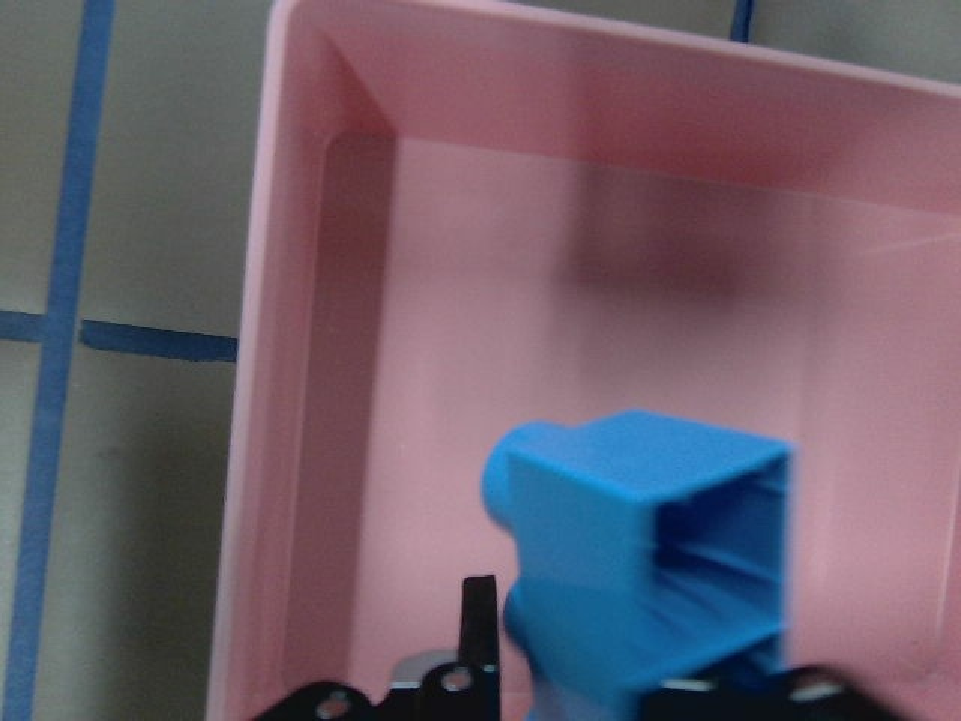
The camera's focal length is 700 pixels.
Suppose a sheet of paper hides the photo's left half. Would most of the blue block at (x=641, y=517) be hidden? no
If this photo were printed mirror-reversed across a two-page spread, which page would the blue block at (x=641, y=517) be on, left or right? left
